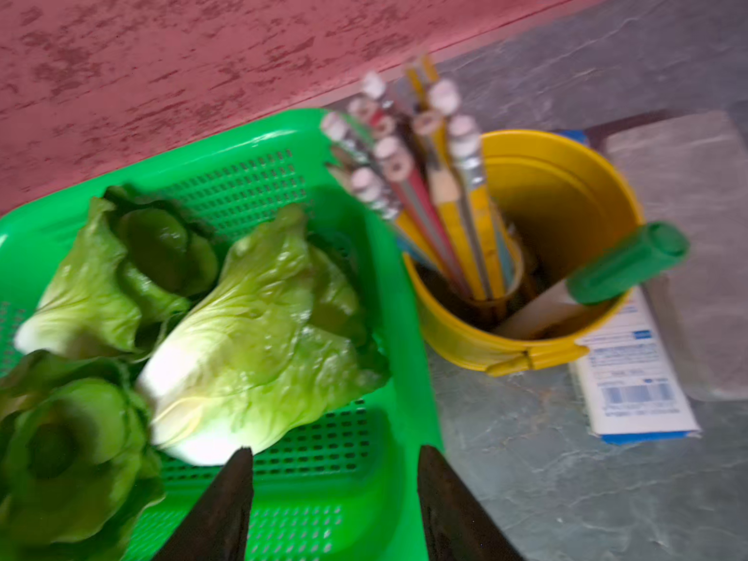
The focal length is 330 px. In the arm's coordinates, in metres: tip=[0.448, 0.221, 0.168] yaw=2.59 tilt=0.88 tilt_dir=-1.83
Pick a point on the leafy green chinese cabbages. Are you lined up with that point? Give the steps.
Leafy green chinese cabbages: pixel (253, 340)
Going straight down, the gripper lands at: (399, 439)
Offset right in the picture ~ -0.063 m
Offset up in the picture ~ 0.049 m
Picture right, in the arm's axes = (cos(yaw), sin(yaw)) = (cos(2.59), sin(2.59)) = (-0.852, 0.524)
Picture up, in the arm's axes = (-sin(yaw), cos(yaw)) = (-0.524, -0.852)
Move = offset right * picture right + offset up * picture up = -0.063 * (-0.852, 0.524) + 0.049 * (-0.524, -0.852) = (0.028, -0.075) m
Target = tip + move = (0.448, 0.221) + (0.028, -0.075) = (0.476, 0.146) m
Distance to move = sqrt(0.028**2 + (-0.075)**2) = 0.080 m
Lined up (within 0.02 m)? 0.080 >= 0.02, so no
